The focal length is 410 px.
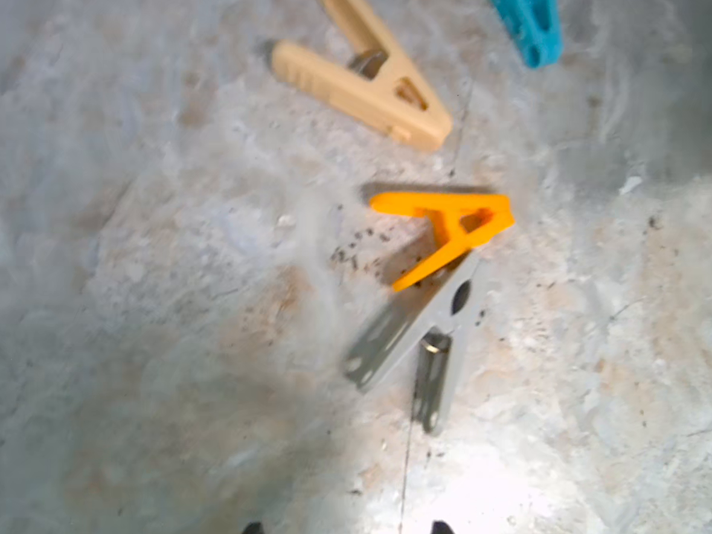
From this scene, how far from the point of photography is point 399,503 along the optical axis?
0.412ft

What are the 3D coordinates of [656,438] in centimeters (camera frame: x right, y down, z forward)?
(11.2, 6.0, 14.9)

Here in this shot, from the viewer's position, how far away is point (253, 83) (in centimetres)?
13.4

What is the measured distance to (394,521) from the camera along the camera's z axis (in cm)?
12.4

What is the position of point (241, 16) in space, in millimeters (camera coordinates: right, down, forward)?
(-37, -74, 136)

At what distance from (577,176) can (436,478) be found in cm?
11.4

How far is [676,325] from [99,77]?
215mm

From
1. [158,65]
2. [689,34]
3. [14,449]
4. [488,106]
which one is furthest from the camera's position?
[689,34]

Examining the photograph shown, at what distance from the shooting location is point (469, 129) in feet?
0.488

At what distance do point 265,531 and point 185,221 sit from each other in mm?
91

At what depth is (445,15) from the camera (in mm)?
152

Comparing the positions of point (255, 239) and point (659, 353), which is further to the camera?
point (659, 353)

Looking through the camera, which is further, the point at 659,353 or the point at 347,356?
the point at 659,353

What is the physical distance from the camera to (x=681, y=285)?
160 millimetres

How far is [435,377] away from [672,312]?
0.101 meters

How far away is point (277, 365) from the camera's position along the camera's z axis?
0.404ft

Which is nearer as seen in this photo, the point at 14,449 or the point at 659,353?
the point at 14,449

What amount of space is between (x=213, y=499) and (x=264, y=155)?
100mm

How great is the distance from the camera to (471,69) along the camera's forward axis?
152mm

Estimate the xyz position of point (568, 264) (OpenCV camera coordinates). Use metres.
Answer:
(0.077, 0.000, 0.150)

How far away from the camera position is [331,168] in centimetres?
13.6

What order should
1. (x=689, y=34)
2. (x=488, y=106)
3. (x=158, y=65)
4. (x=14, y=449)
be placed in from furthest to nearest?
(x=689, y=34) → (x=488, y=106) → (x=158, y=65) → (x=14, y=449)
